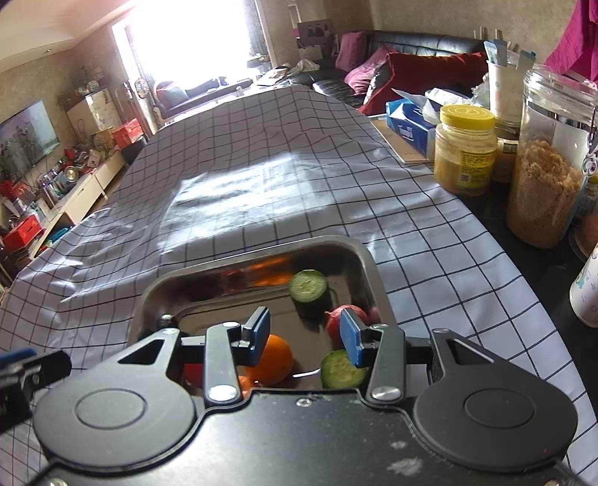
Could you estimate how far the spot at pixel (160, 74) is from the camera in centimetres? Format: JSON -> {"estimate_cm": 329.2}
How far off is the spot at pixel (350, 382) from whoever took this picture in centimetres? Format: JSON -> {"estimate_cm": 17.5}
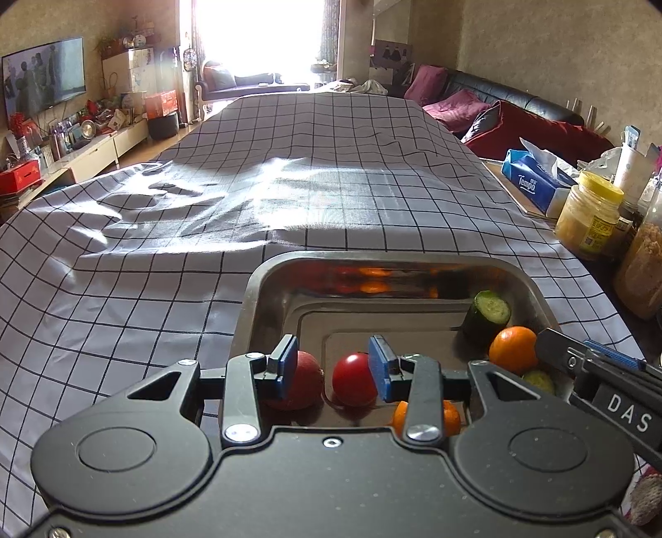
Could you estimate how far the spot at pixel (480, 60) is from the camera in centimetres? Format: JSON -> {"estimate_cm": 220.3}
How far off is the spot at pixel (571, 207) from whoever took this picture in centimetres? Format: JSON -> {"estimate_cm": 32.2}
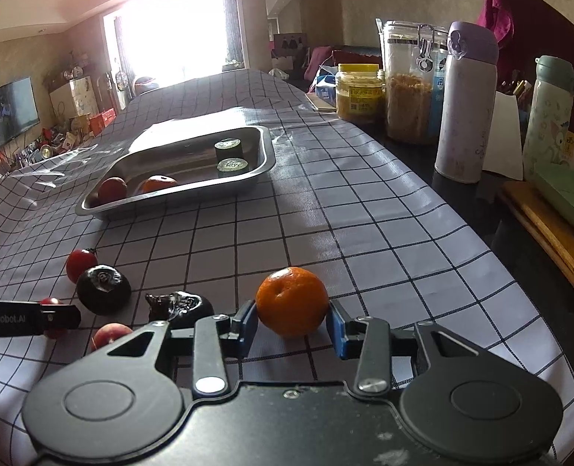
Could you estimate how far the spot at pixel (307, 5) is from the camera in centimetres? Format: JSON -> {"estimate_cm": 306.3}
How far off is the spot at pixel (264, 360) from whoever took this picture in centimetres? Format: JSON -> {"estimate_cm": 14.6}
